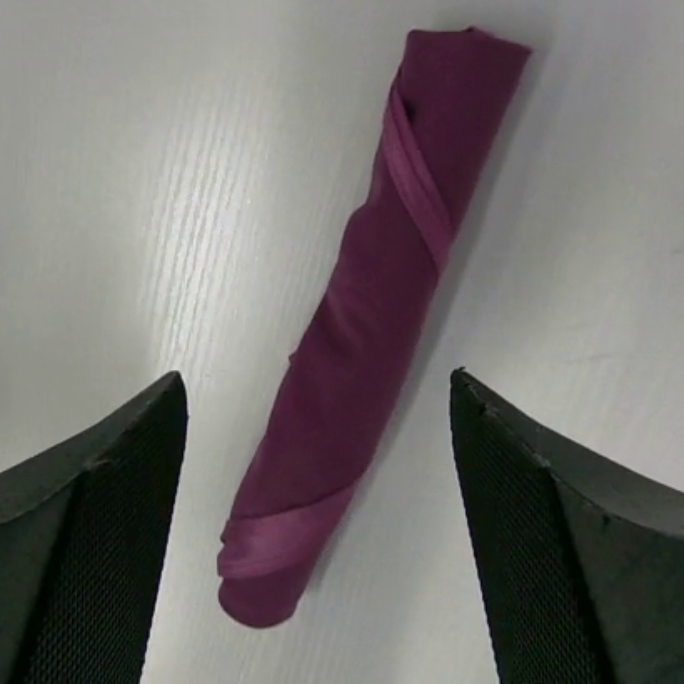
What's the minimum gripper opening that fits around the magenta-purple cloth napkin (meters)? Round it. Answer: 0.04 metres
